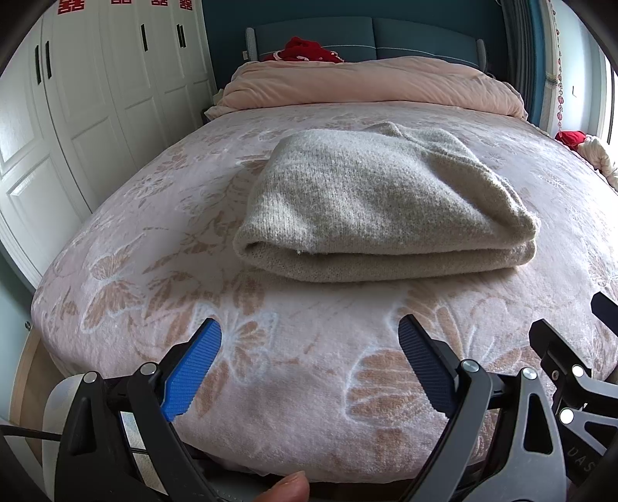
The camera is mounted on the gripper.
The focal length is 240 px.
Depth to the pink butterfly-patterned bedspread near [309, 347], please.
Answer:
That's 13.6 centimetres.
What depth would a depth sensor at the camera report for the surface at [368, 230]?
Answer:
It's 14.4 centimetres away.
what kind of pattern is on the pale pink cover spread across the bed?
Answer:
Brownish butterflies and flowers
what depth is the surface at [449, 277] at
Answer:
15.9 centimetres, roughly.
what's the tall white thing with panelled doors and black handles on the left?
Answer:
It's a wardrobe.
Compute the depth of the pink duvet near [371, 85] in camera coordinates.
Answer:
Depth: 76.2 centimetres.
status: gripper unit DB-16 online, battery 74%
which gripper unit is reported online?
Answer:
DB-16
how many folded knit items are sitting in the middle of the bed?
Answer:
There is one.
